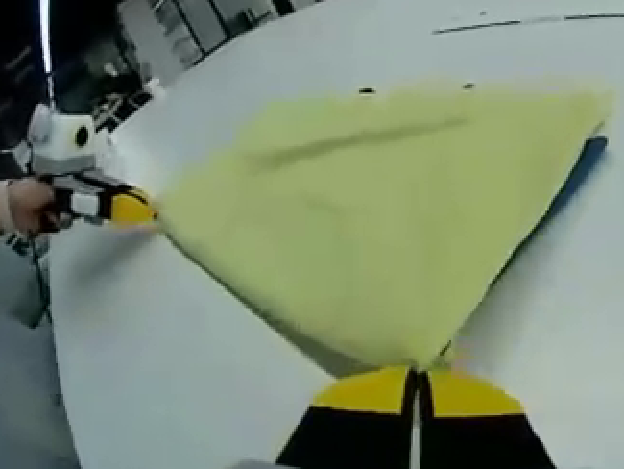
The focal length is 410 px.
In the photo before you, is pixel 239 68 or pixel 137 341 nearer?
pixel 137 341

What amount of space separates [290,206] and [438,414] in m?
0.196

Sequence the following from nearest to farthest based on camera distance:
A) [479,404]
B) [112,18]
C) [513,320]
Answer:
1. [479,404]
2. [513,320]
3. [112,18]

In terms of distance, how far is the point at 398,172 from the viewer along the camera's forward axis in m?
0.227

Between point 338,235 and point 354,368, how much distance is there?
3.02 inches

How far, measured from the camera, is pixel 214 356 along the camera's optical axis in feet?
0.733

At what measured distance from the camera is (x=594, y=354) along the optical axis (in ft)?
0.373

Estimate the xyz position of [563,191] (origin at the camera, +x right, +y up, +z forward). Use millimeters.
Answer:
(122, 19, 170)

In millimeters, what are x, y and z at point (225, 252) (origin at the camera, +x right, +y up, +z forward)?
(-60, -13, 277)

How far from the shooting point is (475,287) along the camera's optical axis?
149 mm

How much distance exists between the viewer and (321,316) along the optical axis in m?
0.184

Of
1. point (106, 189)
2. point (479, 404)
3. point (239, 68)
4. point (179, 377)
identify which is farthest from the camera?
point (239, 68)

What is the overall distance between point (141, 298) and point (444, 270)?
264 millimetres

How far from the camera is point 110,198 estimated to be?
1.267ft

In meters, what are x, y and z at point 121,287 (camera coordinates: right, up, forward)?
(-0.185, -0.055, 0.359)

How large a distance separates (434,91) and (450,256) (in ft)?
0.682

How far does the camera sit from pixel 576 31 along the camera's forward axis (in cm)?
28.0

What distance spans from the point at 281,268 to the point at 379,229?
0.202 ft

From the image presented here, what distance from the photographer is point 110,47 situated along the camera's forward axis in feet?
16.821

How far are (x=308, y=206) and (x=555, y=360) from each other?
0.171 meters

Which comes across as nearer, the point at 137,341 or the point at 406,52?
the point at 137,341

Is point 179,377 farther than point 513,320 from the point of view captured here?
Yes

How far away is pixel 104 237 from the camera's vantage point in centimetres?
50.5
